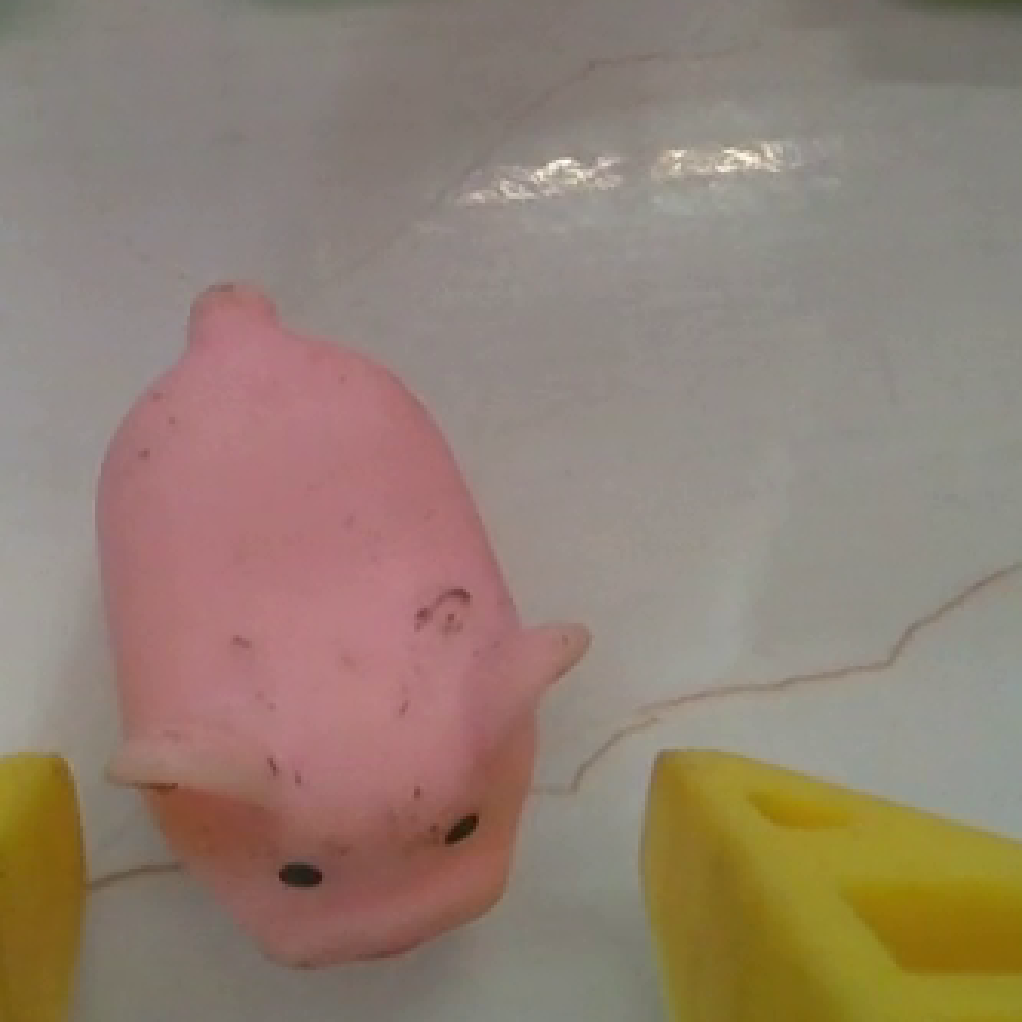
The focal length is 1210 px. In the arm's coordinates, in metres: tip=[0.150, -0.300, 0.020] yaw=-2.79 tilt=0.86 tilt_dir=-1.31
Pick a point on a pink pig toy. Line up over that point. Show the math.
Pink pig toy: at (311, 627)
Where the gripper would land: (359, 812)
Gap right in the image ≈ -0.004 m
Gap up in the image ≈ 0.011 m
Image right, in the arm's axes = (cos(yaw), sin(yaw)) = (cos(-2.79), sin(-2.79)) = (-0.939, -0.344)
Image up, in the arm's axes = (-sin(yaw), cos(yaw)) = (0.344, -0.939)
Move = gap right × image right + gap up × image up = -0.004 × (-0.939, -0.344) + 0.011 × (0.344, -0.939) = (0.008, -0.009) m
New position = tip + move = (0.150, -0.300) + (0.008, -0.009) = (0.158, -0.309) m
Distance to move = √(0.008² + (-0.009)²) = 0.012 m
Lined up to begin with (within 0.02 m)? 0.012 < 0.02, so yes
